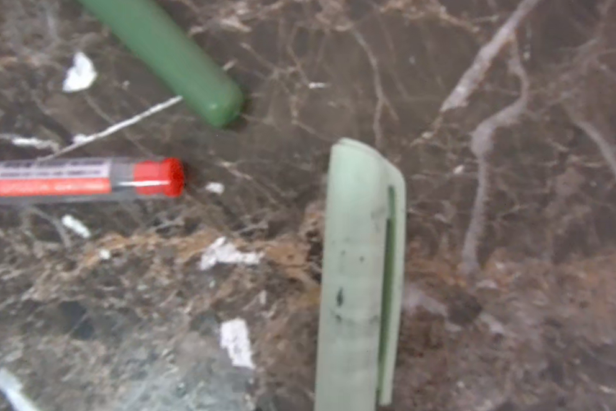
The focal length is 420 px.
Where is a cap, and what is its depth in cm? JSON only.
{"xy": [158, 175], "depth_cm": 9.0}
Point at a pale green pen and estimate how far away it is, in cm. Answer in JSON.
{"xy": [364, 191], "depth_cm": 8.6}
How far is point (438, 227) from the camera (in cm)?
9.6
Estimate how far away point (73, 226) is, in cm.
9.8
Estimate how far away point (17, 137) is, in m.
0.10
